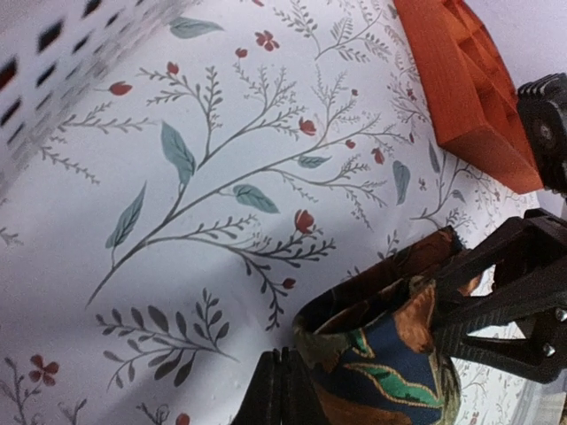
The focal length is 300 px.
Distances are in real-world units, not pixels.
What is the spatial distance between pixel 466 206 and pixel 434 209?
6.4cm

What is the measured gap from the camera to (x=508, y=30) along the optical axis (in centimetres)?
40.2

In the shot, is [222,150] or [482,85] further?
[482,85]

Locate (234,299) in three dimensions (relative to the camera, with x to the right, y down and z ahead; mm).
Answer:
(-19, 37, 117)

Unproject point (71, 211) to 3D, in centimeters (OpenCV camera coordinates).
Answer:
(-7.7, 0.1, 9.2)

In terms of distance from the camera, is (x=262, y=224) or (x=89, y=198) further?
(x=262, y=224)

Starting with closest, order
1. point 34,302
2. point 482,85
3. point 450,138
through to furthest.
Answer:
1. point 34,302
2. point 450,138
3. point 482,85

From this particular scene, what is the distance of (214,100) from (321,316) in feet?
0.365

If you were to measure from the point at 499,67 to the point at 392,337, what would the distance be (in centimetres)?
44.4

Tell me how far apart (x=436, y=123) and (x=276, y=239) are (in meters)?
0.196

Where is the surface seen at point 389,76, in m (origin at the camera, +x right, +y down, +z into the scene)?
(0.090, -0.109, 0.224)

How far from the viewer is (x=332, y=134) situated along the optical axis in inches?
6.65

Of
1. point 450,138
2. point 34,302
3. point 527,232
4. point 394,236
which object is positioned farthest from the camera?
point 450,138

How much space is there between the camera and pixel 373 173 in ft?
0.588

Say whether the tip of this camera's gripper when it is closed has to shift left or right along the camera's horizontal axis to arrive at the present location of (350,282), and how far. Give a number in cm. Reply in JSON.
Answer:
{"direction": "right", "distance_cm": 3.5}

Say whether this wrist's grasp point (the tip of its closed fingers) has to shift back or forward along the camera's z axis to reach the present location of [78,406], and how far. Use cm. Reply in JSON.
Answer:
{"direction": "back", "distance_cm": 1.8}

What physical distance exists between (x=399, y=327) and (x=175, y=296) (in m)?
0.080

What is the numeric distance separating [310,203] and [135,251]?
0.277 ft

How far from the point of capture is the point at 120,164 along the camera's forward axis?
0.347 feet

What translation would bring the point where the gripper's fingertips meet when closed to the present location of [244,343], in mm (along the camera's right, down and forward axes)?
(-15, 4, 21)

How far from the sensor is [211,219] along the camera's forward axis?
12.1cm

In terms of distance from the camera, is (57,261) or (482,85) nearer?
(57,261)

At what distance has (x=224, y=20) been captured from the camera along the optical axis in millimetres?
149

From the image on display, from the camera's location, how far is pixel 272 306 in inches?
4.92

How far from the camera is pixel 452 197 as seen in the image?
0.754ft

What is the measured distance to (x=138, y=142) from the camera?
0.366ft

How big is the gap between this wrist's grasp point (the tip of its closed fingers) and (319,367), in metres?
0.014
